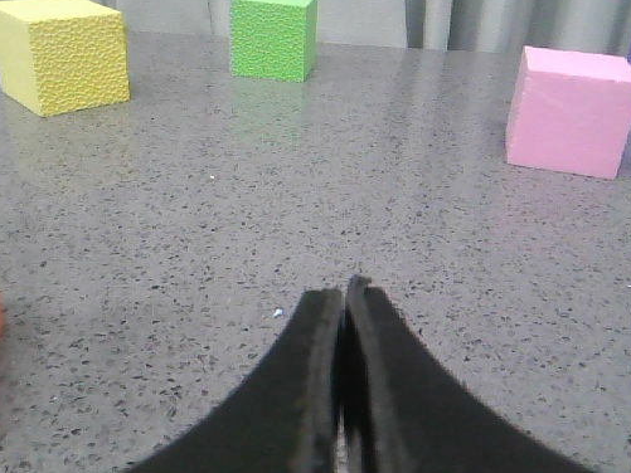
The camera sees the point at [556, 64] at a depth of 349 mm.
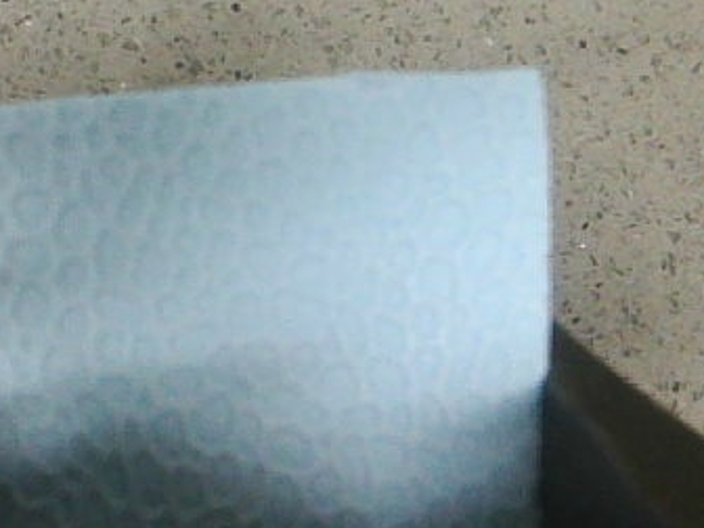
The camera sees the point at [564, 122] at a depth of 267 mm.
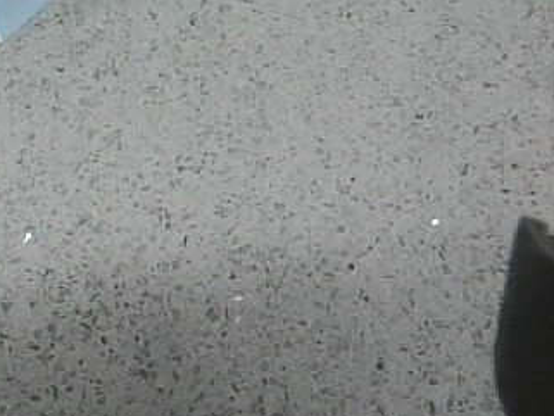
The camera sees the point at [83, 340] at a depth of 277 mm.
